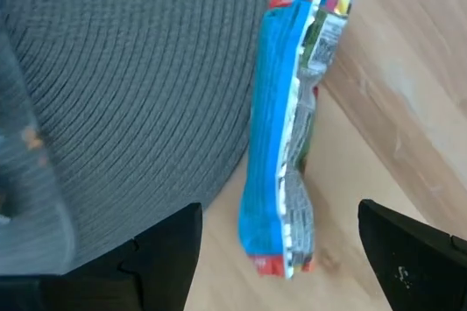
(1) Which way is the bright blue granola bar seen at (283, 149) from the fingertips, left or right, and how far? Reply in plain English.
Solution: Looks like 0.3 centimetres to the right.
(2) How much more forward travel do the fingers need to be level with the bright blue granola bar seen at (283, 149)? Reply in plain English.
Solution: 1.8 centimetres in the pointing direction.
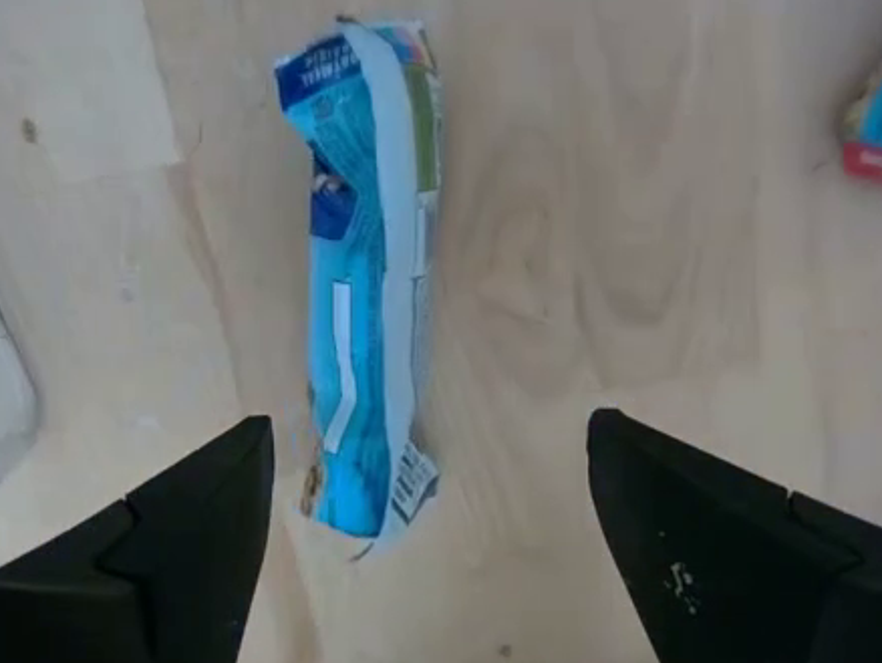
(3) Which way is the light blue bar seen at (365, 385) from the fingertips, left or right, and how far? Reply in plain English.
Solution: Looks like 1.0 centimetres to the left.
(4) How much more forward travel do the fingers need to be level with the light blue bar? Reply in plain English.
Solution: 4.5 centimetres in the pointing direction.
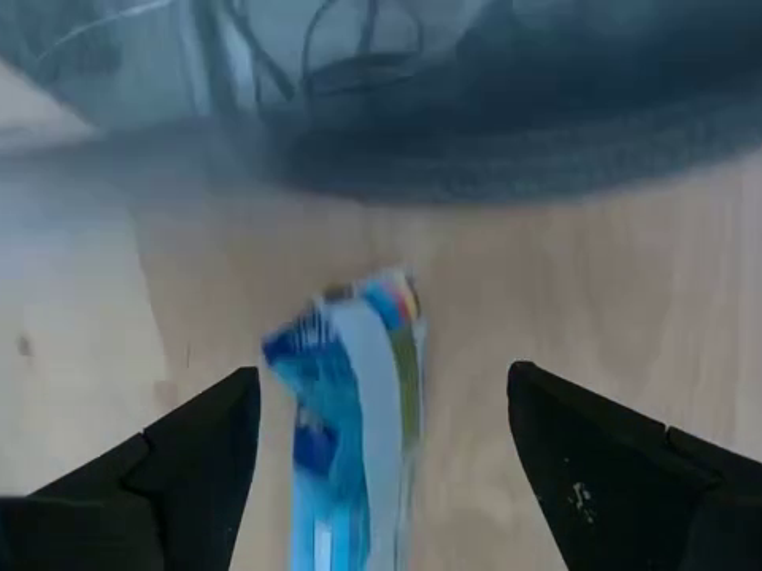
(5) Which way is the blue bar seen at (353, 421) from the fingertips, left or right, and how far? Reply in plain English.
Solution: Looks like 0.6 centimetres to the left.
